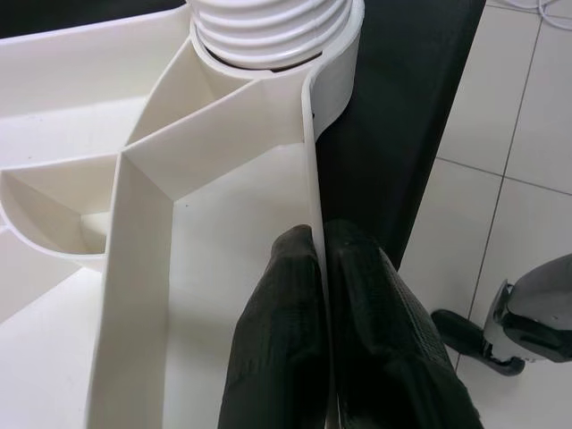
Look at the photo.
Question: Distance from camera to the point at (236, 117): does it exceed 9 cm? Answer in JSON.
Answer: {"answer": true}

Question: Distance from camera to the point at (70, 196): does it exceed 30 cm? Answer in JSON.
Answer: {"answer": false}

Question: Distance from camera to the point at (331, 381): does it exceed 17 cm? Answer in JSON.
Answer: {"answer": false}

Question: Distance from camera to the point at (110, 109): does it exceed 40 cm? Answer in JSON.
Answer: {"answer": false}

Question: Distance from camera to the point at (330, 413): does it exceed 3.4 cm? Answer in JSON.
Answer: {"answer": true}

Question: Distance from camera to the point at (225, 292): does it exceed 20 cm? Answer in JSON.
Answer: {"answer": false}

